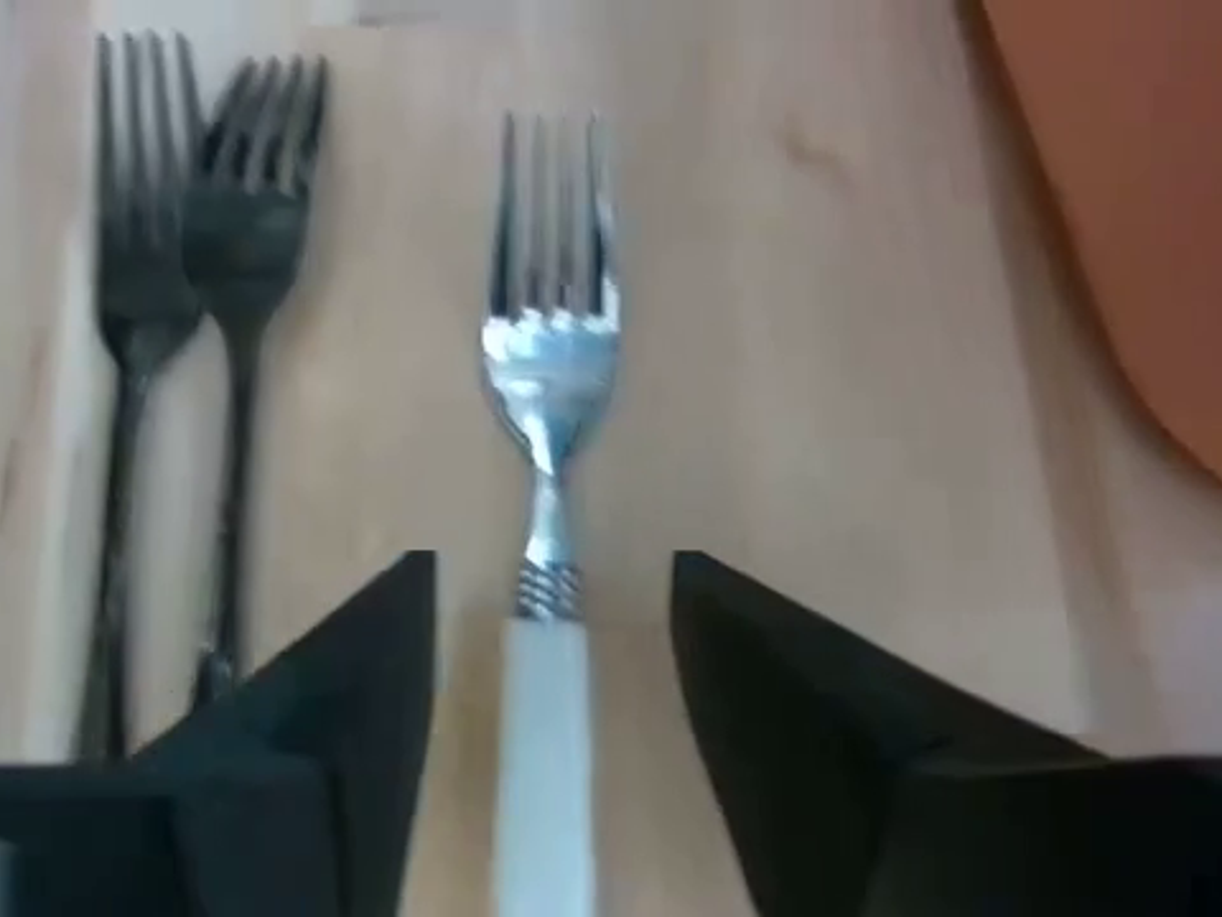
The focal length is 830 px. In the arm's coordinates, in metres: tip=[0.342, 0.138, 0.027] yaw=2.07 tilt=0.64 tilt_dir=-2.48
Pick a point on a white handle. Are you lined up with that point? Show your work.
White handle: at (546, 752)
Where the gripper would land if it went straight down: (575, 614)
Gap right in the picture ≈ -0.005 m
Gap up in the picture ≈ -0.021 m
Picture right, in the arm's axes = (cos(yaw), sin(yaw)) = (cos(2.07), sin(2.07)) = (-0.479, 0.878)
Picture up, in the arm's axes = (-sin(yaw), cos(yaw)) = (-0.878, -0.479)
Move = gap right × picture right + gap up × picture up = -0.005 × (-0.479, 0.878) + (-0.021) × (-0.878, -0.479) = (0.021, 0.006) m
Goal = tip + move = (0.342, 0.138) + (0.021, 0.006) = (0.363, 0.144) m
Length of the move = √(0.021² + 0.006²) = 0.022 m
Lined up (within 0.02 m)? 0.022 ≥ 0.02, so no
